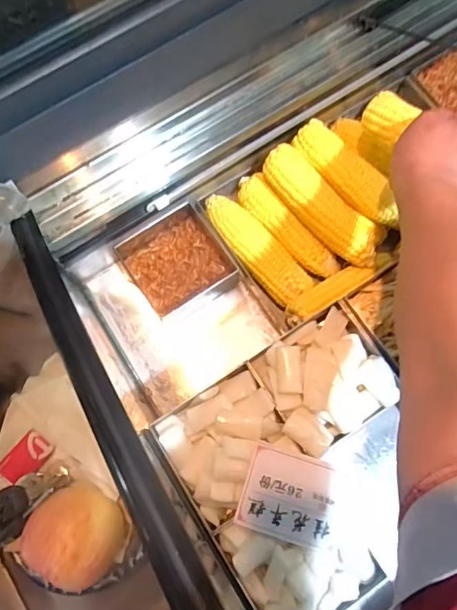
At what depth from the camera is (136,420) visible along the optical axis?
1.914 ft

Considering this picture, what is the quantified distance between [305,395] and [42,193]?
0.37 m

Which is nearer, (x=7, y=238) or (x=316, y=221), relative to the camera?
(x=7, y=238)

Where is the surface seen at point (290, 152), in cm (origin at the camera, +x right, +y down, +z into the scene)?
(7.9, -19.7, 61.1)

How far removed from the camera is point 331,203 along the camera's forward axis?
59.8 centimetres

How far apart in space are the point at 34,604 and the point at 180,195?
49.1cm

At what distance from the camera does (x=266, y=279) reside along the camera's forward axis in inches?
24.84

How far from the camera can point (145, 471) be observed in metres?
0.33

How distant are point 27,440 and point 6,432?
2.1cm

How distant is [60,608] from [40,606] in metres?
0.02

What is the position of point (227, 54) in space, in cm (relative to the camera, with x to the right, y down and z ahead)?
(-0.1, -29.6, 55.9)

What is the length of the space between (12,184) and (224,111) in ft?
0.88

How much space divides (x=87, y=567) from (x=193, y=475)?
0.413 feet

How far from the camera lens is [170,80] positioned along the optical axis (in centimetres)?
54.4

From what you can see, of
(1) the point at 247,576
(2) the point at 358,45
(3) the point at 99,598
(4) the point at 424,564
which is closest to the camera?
(4) the point at 424,564

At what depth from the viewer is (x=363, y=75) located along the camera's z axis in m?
0.65

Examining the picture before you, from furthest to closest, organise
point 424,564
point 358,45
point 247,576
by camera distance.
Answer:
1. point 358,45
2. point 247,576
3. point 424,564

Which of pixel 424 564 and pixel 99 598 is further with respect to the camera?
pixel 99 598

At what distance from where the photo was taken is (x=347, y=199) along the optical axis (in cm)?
62.3

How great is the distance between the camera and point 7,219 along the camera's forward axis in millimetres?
495

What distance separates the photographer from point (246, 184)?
662 mm

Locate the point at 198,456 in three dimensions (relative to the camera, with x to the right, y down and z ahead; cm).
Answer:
(-3.1, 15.5, 48.5)

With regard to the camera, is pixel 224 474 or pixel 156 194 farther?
pixel 156 194
